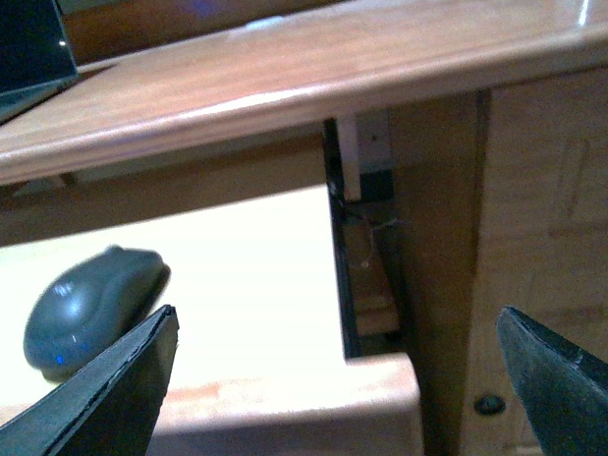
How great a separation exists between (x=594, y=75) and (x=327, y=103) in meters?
0.195

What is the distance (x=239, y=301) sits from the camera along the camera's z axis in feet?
0.791

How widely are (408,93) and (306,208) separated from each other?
116mm

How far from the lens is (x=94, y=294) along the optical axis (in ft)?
0.733

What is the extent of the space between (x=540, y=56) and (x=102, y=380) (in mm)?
327

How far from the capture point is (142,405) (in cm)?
8.3

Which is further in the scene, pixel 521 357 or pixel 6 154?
pixel 6 154

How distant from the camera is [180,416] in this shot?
0.156 meters

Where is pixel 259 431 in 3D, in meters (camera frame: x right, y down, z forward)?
(-0.017, 0.080, 0.152)

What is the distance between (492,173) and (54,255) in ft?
1.254

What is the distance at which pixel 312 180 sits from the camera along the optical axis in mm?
343

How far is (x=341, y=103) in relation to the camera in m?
0.301

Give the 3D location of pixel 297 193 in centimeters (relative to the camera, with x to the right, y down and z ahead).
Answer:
(-0.6, -2.9, 33.1)

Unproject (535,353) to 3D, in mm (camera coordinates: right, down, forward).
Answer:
(52, 28, 86)

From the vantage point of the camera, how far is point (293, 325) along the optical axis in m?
0.215

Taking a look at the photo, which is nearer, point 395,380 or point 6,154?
point 395,380

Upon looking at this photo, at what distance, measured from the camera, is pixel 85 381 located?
7.1cm

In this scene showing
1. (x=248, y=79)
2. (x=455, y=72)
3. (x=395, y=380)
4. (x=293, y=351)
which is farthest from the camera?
(x=248, y=79)

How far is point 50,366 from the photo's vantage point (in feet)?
0.675

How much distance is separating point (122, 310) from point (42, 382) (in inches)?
2.21

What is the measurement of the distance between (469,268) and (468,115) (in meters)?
0.165

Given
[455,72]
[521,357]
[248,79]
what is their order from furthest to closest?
[248,79]
[455,72]
[521,357]

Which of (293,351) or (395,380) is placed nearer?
(395,380)
